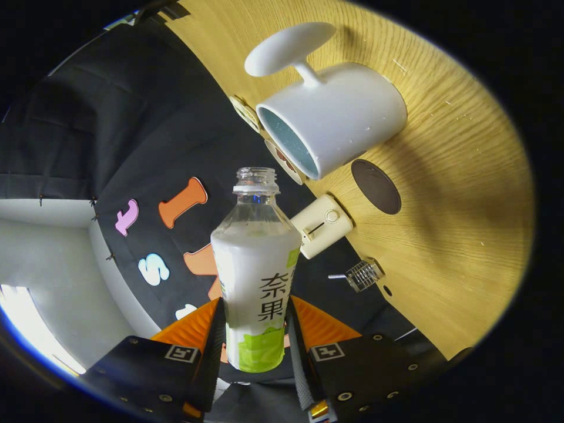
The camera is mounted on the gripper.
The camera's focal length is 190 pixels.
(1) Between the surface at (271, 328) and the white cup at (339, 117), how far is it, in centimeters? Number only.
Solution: 15
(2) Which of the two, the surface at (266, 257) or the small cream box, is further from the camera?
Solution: small cream box
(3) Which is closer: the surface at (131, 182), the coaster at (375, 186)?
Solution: coaster at (375, 186)
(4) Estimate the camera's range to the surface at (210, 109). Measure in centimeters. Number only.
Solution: 85
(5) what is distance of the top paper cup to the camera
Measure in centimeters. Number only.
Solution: no top paper cup visible
